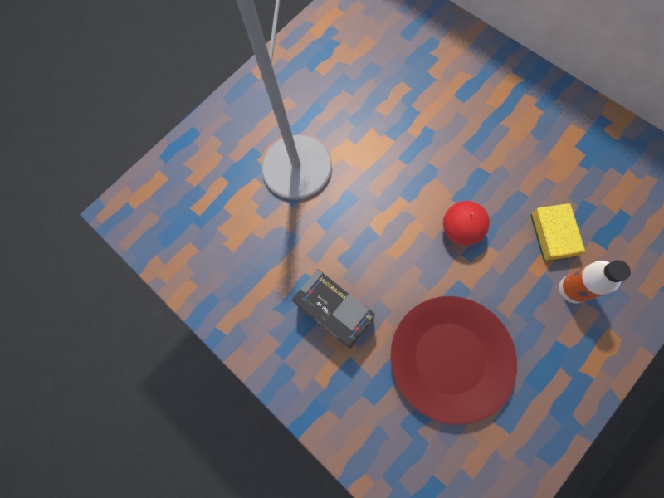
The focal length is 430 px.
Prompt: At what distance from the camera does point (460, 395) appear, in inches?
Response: about 27.8in

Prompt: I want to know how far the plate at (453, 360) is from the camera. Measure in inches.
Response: about 28.4in

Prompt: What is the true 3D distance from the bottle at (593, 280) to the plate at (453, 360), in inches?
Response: about 9.8in

